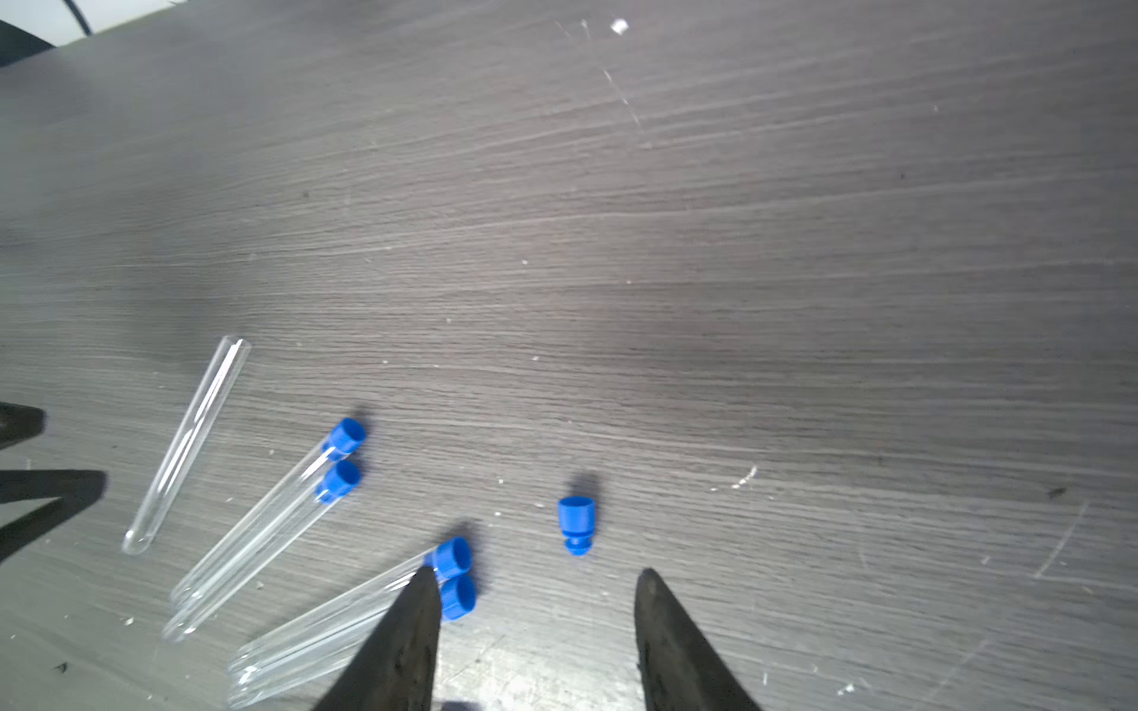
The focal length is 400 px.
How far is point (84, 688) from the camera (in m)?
0.275
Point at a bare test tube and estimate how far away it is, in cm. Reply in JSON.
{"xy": [185, 444], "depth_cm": 27.9}
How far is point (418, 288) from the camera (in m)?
0.232
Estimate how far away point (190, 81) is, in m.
0.338
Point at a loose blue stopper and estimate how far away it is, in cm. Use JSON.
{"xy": [578, 523], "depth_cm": 17.0}
